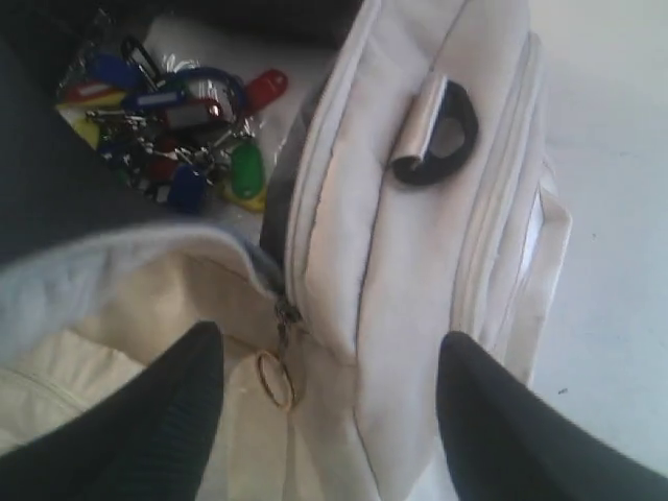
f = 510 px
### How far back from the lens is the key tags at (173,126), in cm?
45.9

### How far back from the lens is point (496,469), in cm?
8.3

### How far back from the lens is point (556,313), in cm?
36.7

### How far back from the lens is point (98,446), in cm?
6.8

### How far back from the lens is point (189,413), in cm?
9.3

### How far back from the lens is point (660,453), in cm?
32.7

